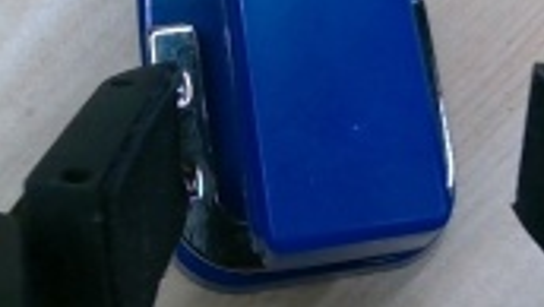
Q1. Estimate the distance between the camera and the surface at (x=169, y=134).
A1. Roughly 95 mm

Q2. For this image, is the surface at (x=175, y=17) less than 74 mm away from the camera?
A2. No

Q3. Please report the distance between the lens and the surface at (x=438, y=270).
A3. Roughly 139 mm

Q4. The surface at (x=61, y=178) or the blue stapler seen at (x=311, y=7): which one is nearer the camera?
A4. The surface at (x=61, y=178)

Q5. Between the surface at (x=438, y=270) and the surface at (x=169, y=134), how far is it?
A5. Roughly 70 mm

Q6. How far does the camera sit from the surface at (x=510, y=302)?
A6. Roughly 138 mm

